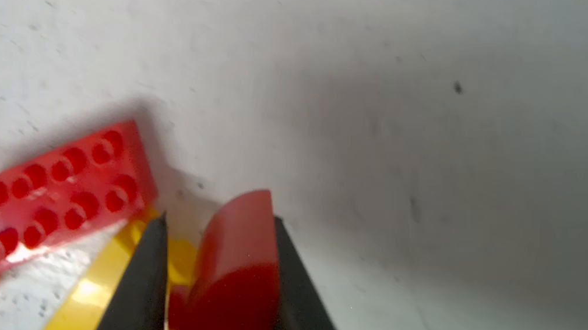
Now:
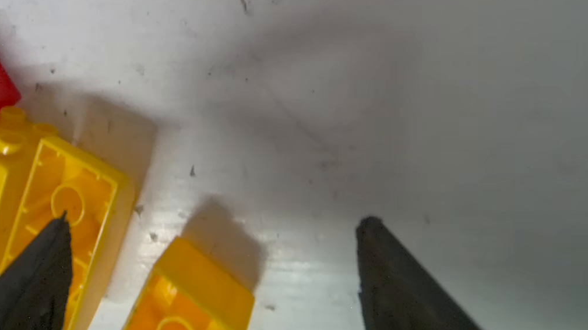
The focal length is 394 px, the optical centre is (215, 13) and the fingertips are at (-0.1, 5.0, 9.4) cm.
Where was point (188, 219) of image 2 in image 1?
out of view
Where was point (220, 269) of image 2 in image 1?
out of view
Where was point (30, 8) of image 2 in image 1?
[195, 114]
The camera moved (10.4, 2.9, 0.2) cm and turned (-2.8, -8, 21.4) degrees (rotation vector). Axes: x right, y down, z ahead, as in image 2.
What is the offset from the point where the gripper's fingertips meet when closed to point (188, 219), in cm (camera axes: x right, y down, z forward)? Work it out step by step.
In image 1: out of view, so can't triangulate
Estimated depth ≈ 13.9 cm
Right of the camera ≈ -1.0 cm
Down from the camera ≈ 6.8 cm
Offset = (right, down, depth) - fingertips = (-1.0, 6.8, 13.9) - (-0.1, 5.0, 9.4) = (-0.9, 1.8, 4.5) cm
Between the fingers? no
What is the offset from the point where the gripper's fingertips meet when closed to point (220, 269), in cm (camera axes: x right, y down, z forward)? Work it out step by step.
In image 1: out of view, so can't triangulate
Estimated depth ≈ 13.2 cm
Right of the camera ≈ 0.2 cm
Down from the camera ≈ 8.1 cm
Offset = (right, down, depth) - fingertips = (0.2, 8.1, 13.2) - (-0.1, 5.0, 9.4) = (0.3, 3.1, 3.8) cm
Between the fingers? no
